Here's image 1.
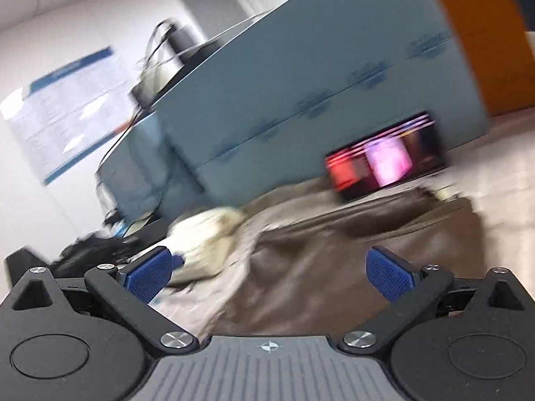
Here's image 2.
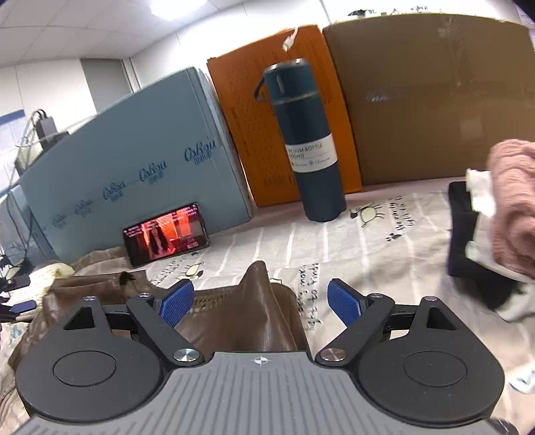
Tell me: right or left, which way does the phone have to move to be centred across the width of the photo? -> Right.
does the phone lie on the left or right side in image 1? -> Right.
